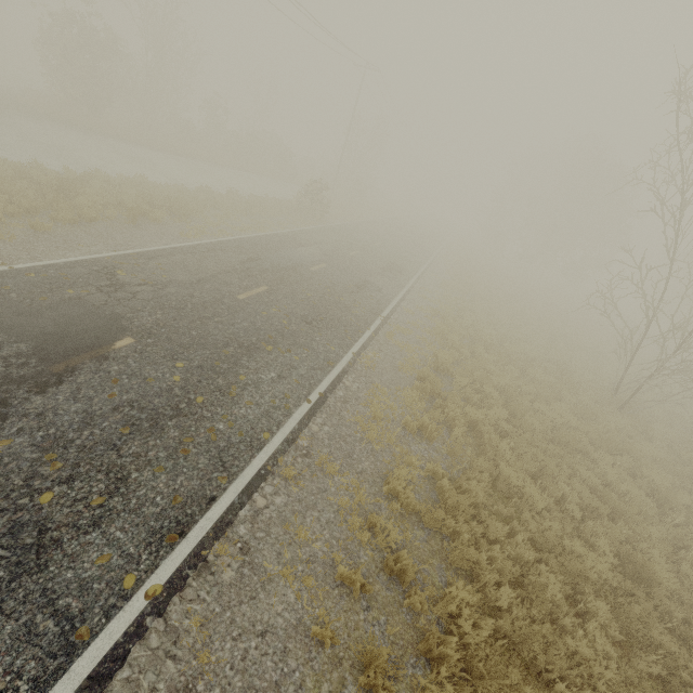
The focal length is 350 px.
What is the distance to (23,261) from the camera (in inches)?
326

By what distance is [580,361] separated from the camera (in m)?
17.5

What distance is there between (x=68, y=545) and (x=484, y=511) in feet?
21.7

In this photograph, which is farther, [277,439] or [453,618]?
[277,439]

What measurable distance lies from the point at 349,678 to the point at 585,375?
1700cm

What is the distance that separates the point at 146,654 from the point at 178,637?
0.98 ft

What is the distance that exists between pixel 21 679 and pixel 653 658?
8.23 meters

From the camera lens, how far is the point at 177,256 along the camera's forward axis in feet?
36.7

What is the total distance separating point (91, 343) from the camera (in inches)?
256

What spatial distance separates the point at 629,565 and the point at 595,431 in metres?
5.98

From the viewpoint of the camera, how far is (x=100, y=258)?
9.43 metres

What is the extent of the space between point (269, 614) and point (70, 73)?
1349 inches

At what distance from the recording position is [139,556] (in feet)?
13.4

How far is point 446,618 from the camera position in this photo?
480 cm

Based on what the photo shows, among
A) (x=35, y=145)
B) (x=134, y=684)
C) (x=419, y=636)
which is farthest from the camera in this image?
(x=35, y=145)

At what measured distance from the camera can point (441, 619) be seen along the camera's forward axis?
4840mm

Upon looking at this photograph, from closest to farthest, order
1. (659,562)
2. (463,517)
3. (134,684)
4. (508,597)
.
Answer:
(134,684) < (508,597) < (463,517) < (659,562)

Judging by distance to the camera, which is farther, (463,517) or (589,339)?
(589,339)

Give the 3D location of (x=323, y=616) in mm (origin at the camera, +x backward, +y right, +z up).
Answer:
(-4266, -287, -3326)

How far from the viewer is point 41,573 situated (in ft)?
11.8

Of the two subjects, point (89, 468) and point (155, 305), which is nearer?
point (89, 468)
